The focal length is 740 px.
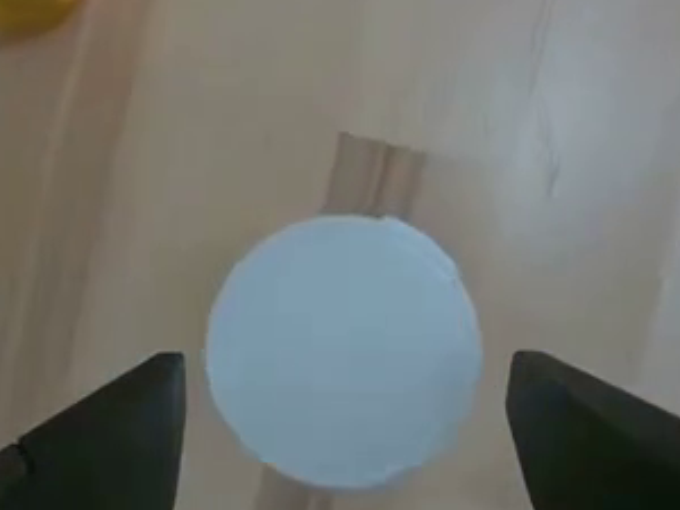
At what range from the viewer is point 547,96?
18.6cm

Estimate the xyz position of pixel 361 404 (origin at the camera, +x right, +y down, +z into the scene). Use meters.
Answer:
(0.003, 0.024, 0.121)

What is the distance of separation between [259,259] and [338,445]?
33mm

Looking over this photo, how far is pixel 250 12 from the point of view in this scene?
0.589 ft

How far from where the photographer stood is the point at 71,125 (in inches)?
6.99

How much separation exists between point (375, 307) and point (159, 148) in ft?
0.278

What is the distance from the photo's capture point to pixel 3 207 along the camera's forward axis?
0.177 meters

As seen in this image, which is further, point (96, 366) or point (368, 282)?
point (96, 366)

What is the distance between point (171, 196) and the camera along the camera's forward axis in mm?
180

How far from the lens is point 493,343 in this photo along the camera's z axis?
0.188m

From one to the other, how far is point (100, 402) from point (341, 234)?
0.051 meters

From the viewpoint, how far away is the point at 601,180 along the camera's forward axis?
0.188 m

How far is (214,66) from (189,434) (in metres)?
0.092

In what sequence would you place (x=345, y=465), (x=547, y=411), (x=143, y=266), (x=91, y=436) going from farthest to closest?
(x=143, y=266) > (x=345, y=465) > (x=547, y=411) > (x=91, y=436)

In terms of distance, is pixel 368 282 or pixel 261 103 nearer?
pixel 368 282

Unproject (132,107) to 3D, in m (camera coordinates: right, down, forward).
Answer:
(-0.052, -0.037, 0.179)

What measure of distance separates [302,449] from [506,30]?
0.118m

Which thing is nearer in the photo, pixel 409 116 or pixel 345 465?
pixel 345 465

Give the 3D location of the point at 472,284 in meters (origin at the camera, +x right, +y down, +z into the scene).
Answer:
(0.033, 0.007, 0.187)

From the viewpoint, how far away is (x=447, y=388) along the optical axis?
0.397ft

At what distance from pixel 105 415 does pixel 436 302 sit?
0.199ft

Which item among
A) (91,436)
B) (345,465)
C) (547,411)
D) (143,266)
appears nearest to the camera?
(91,436)

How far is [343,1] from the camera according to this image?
0.595 ft
